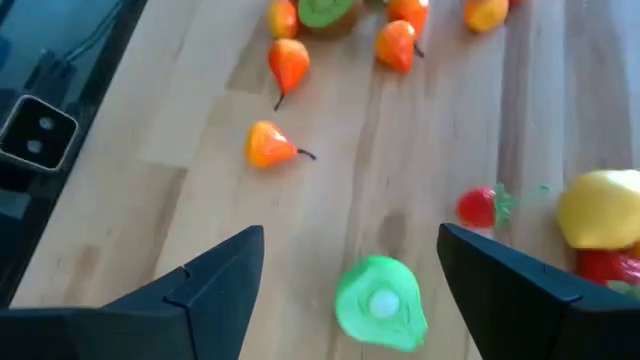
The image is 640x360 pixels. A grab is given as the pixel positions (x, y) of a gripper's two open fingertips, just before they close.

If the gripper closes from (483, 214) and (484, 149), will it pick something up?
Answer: No

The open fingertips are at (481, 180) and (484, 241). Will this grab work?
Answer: Yes

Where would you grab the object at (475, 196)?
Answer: [[483, 176], [486, 245]]

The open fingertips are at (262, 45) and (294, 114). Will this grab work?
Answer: Yes

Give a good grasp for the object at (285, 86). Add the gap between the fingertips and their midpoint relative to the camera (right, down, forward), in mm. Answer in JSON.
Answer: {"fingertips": [[260, 82], [324, 64]], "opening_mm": 51, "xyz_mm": [-26, -83, 251]}

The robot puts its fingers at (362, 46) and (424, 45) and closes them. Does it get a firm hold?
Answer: Yes

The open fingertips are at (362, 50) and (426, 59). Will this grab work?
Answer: Yes

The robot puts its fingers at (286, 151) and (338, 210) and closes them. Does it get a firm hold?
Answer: No

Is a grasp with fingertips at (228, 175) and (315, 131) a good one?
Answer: Yes

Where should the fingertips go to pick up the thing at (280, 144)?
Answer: [[238, 171], [303, 133]]

